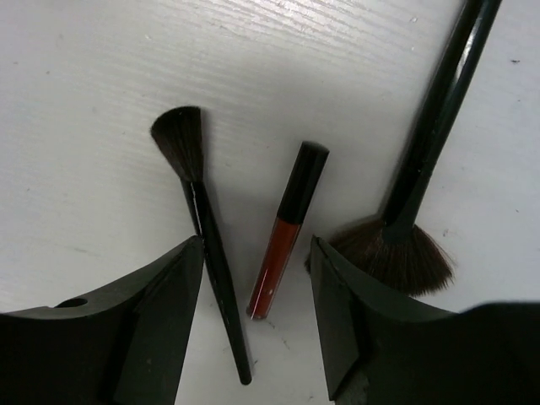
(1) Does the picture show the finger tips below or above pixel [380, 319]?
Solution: Above.
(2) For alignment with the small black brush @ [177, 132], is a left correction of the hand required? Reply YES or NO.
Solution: YES.
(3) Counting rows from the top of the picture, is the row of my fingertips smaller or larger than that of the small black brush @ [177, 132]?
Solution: Larger.
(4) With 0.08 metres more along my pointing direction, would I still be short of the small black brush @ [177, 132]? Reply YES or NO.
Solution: NO.
